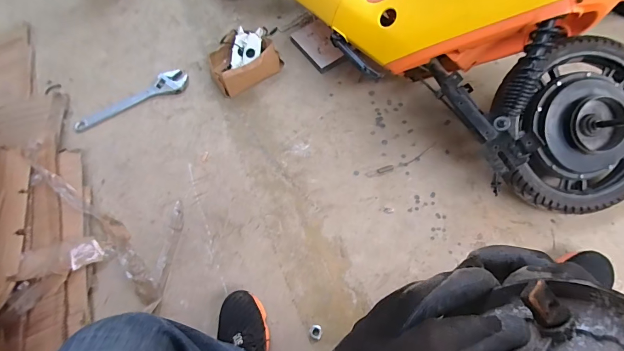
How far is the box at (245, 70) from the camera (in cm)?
97.5
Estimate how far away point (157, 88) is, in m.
0.954
